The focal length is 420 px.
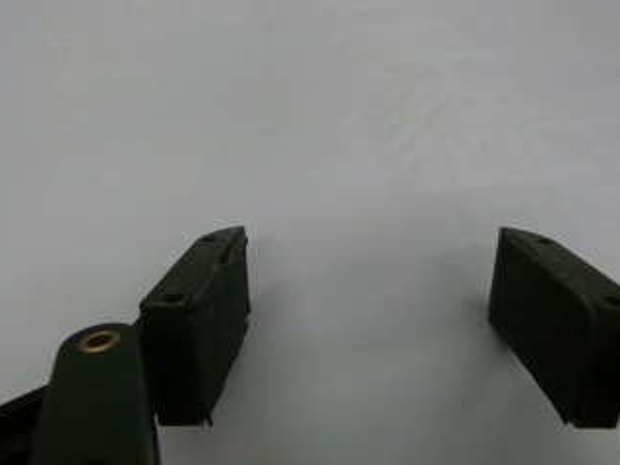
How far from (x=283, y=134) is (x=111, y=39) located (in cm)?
9.3

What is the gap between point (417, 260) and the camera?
0.117 meters

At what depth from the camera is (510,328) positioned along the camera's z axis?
0.275 feet

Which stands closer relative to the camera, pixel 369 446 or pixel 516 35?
pixel 369 446

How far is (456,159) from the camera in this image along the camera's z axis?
0.440 ft

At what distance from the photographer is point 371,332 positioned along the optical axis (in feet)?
0.354

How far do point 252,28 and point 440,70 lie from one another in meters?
0.079

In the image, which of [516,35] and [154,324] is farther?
[516,35]

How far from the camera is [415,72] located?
0.512 ft

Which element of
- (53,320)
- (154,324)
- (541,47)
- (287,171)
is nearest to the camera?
(154,324)

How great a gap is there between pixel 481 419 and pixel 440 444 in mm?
11

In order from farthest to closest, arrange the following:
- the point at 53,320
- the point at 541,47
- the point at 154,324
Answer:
the point at 541,47 → the point at 53,320 → the point at 154,324

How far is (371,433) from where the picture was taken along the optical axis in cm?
9.6

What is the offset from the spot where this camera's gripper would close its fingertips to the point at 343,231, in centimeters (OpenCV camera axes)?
(-0.5, -0.8, 1.1)

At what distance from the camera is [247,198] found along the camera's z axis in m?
0.132

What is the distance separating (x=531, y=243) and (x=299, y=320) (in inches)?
2.34

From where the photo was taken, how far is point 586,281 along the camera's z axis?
65mm

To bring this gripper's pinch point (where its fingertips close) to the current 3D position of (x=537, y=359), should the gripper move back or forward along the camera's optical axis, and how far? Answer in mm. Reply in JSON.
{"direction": "back", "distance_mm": 39}

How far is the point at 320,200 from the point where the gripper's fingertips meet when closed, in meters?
0.027

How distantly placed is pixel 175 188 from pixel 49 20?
11.7 cm

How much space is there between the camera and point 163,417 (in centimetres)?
7.0

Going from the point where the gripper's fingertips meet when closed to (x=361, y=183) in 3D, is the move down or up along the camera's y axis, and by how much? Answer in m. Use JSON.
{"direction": "up", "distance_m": 0.023}

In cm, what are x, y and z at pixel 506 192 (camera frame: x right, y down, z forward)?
(6.1, -1.2, 12.7)

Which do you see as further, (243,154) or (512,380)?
(243,154)

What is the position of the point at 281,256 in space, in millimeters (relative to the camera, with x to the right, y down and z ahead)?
(-8, 7, 121)

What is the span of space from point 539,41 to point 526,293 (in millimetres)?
131

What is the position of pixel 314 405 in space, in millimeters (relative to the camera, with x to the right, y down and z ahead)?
(1, 41, 100)
